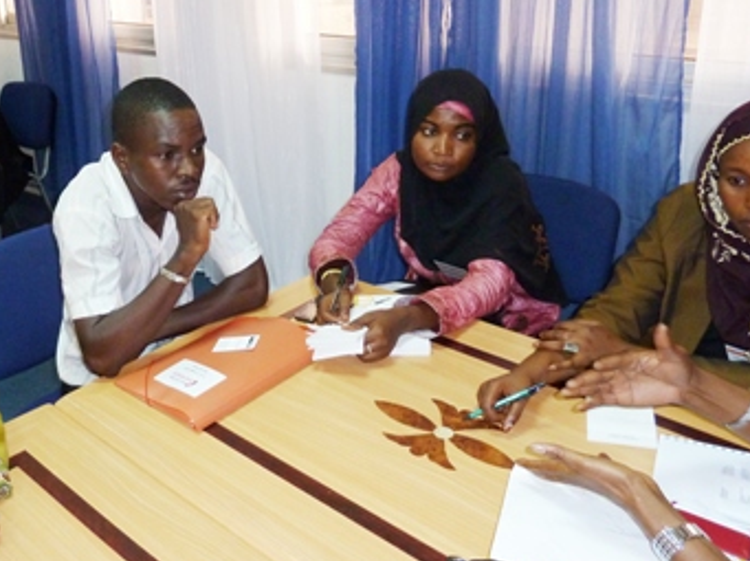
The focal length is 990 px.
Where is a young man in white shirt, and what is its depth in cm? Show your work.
Pixel: (150, 236)
Opposite edges: (113, 375), (183, 93)
Size in the image = sqrt((183 - 113)**2 + (375 - 93)**2) = 291 px
Physical size ~ 54.3 cm
Distance = focal length * physical size / size in the image = 990 * 54.3 / 291 = 184.7 cm
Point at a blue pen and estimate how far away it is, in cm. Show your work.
Pixel: (509, 399)
Opposite edges: (467, 416), (546, 383)
Size in the image = sqrt((546 - 467)**2 + (416 - 383)**2) = 86 px
Physical size ~ 13.4 cm
Distance = focal length * physical size / size in the image = 990 * 13.4 / 86 = 154.3 cm
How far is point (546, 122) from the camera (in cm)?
241.1
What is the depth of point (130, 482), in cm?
144.8
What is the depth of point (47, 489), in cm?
144.4
